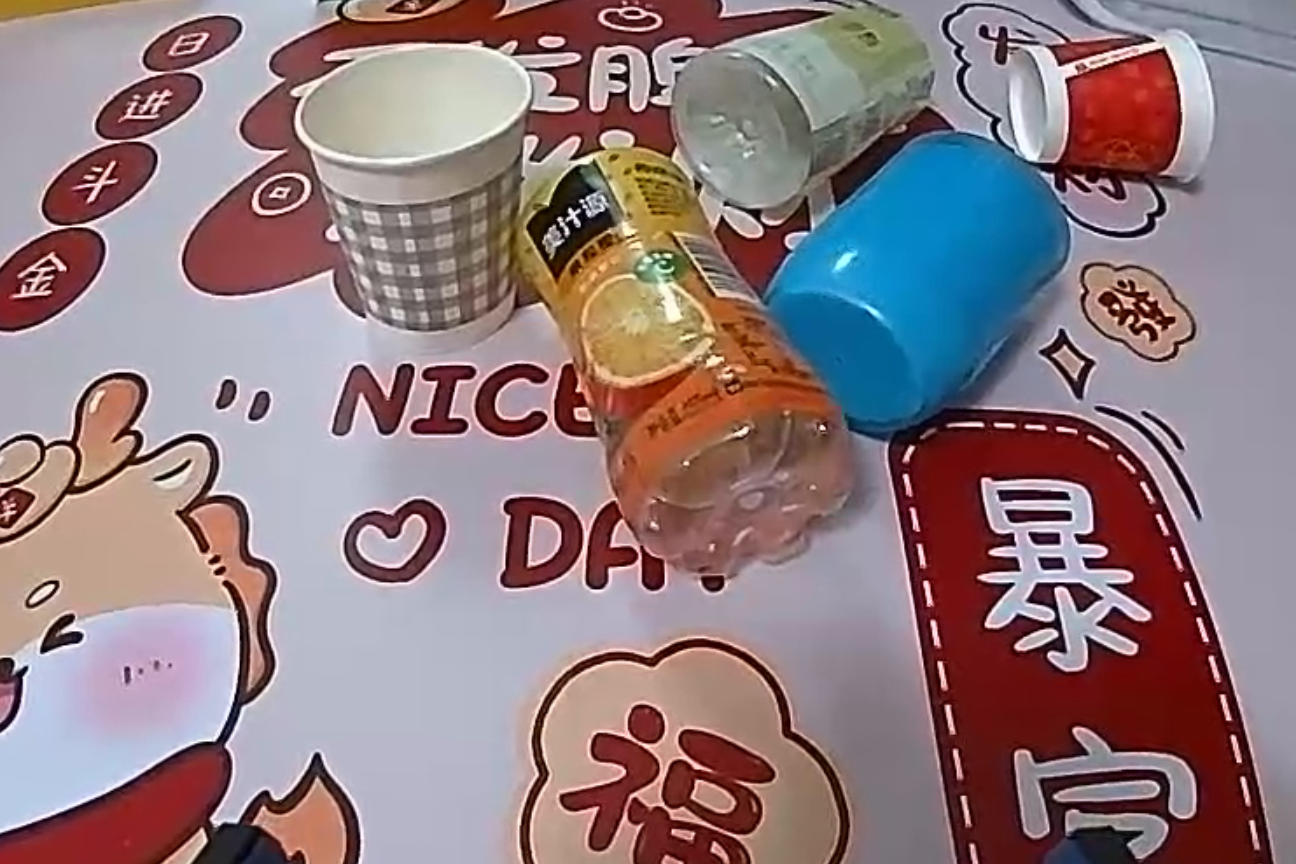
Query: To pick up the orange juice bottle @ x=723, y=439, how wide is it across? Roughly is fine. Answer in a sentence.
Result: A gripper closing on the orange juice bottle @ x=723, y=439 needs an opening of about 5 cm.
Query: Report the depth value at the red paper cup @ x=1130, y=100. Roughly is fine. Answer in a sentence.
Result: From the lens, the red paper cup @ x=1130, y=100 is about 39 cm away.
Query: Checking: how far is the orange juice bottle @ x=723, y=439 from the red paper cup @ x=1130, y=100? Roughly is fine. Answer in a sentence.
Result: The Euclidean distance from the orange juice bottle @ x=723, y=439 to the red paper cup @ x=1130, y=100 measures 28 cm.
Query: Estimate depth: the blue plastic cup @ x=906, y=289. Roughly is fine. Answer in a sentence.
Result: Seen from the camera, the blue plastic cup @ x=906, y=289 lies at a depth of 30 cm.
